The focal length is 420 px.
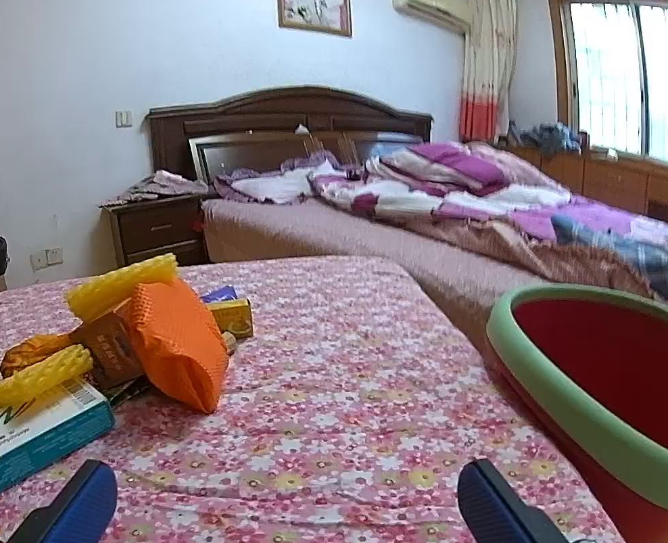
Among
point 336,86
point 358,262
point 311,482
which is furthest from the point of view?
point 336,86

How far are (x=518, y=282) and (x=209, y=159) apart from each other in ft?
5.895

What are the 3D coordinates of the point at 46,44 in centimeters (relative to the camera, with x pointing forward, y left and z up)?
(152.7, 139.0, 126.4)

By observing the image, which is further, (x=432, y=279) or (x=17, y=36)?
(x=17, y=36)

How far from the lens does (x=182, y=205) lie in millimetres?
1865

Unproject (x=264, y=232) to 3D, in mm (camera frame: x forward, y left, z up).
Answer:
(1434, 240, 139)

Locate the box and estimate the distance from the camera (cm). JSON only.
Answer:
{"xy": [42, 436], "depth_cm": 15.9}

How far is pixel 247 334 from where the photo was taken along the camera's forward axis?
31.0 cm

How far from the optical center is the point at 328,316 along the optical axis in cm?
35.2

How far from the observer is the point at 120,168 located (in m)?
1.945

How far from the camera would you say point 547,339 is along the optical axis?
0.344 metres

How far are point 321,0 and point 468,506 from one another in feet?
9.842

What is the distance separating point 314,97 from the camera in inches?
98.34

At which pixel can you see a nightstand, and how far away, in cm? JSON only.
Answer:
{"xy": [154, 229], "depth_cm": 180.6}

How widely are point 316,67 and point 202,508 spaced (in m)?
2.768

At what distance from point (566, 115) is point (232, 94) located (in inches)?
105.00

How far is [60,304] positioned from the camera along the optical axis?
15.51 inches

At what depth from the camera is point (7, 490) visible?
138 millimetres

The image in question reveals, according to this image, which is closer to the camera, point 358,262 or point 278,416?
point 278,416
